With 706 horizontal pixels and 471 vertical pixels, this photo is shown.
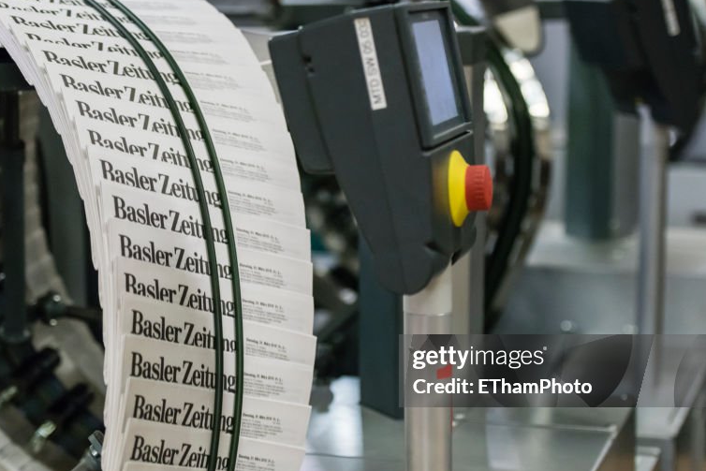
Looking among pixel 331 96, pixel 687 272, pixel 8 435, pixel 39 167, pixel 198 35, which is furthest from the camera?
pixel 687 272

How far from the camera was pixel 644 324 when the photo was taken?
2.39 m

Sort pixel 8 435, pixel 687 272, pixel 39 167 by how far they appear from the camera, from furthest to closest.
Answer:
pixel 687 272
pixel 39 167
pixel 8 435

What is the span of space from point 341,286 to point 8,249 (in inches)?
57.7

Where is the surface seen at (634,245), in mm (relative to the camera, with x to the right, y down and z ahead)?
(676, 25, 3139)

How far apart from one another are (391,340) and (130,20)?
62 cm

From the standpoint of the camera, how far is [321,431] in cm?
177

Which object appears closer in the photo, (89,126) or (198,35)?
(89,126)

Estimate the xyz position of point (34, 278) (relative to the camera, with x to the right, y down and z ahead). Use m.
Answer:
(-0.51, 0.07, 2.05)

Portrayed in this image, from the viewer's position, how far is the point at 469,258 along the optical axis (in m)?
1.83

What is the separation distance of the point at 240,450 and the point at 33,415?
2.06 ft

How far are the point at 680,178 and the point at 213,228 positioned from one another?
2591 millimetres

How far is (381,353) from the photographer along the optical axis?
6.02ft

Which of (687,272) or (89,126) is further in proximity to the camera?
(687,272)

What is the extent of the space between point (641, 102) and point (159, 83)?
1.21 m

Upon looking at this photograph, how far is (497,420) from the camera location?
1812 mm

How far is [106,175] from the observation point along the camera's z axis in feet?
4.15

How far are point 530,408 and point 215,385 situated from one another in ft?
2.16

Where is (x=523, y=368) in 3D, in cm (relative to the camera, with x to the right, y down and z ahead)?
(21, 16, 160)

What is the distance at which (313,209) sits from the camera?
10.1 ft

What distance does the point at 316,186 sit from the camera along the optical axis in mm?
3065

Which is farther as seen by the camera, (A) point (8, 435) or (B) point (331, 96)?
(A) point (8, 435)

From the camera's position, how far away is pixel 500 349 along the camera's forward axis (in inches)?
64.7
